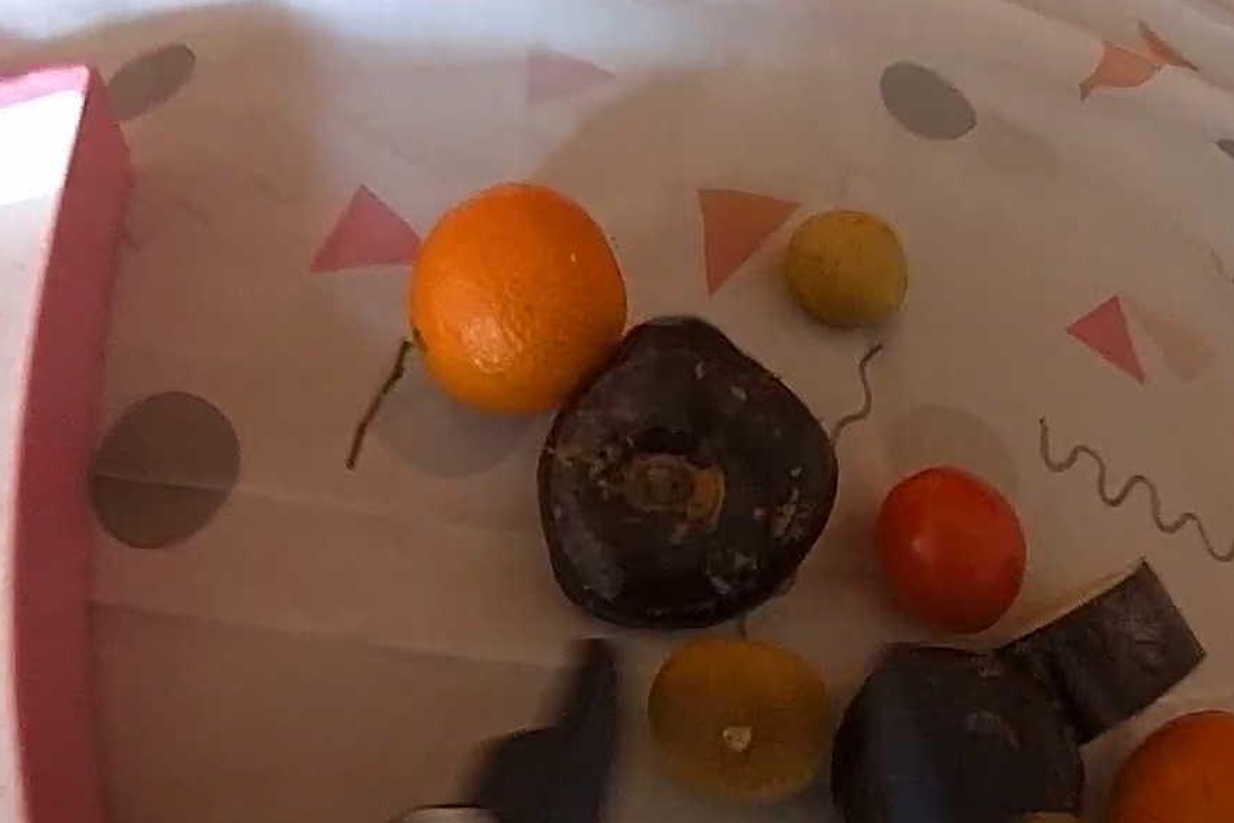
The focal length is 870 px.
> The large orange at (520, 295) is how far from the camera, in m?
0.134 m
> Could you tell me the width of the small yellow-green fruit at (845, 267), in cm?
2.8 cm
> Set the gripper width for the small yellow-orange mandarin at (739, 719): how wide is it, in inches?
1.1 in
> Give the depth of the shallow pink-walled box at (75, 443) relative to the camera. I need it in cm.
11.9 cm
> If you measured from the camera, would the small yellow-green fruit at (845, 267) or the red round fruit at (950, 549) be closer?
the red round fruit
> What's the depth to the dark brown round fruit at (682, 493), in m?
0.134 m
